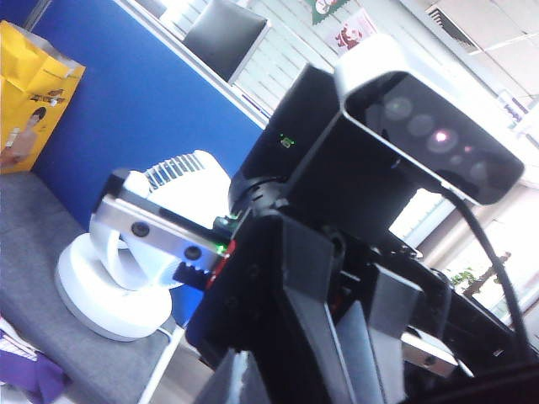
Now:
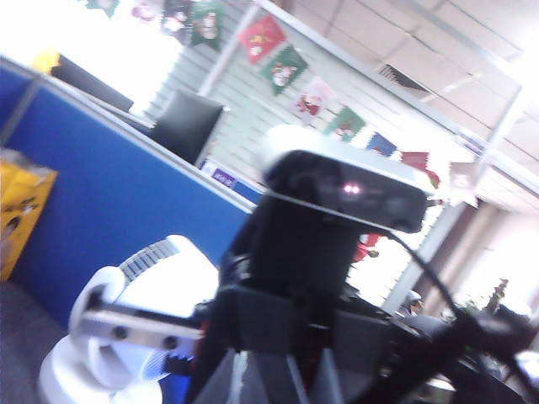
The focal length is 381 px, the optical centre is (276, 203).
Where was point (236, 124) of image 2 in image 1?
[267, 50]
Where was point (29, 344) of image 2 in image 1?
[48, 236]
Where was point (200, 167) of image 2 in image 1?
[230, 87]
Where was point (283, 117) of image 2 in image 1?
[318, 49]
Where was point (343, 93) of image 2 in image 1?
[387, 31]
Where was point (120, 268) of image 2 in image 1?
[143, 175]
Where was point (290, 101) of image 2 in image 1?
[329, 32]
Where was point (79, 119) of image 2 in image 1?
[113, 13]
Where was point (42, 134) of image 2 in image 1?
[73, 23]
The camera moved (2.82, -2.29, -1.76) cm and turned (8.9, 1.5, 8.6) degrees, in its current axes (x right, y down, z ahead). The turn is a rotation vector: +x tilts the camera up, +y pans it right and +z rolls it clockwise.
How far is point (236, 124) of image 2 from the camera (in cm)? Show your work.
Same point in image 1: (267, 50)
Lens distortion: small
Without the rotation = (267, 50) rotated by (-8.9, -1.5, -8.6) degrees = (240, 118)
Shift in y = 118 - 124 = -6 px, too small to triangulate
Estimated depth ≈ 203.1 cm
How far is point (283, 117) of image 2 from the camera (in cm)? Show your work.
Same point in image 1: (318, 49)
Lens distortion: small
Without the rotation = (318, 49) rotated by (-8.9, -1.5, -8.6) degrees = (288, 111)
Shift in y = 111 - 117 = -6 px, too small to triangulate
Estimated depth ≈ 201.3 cm
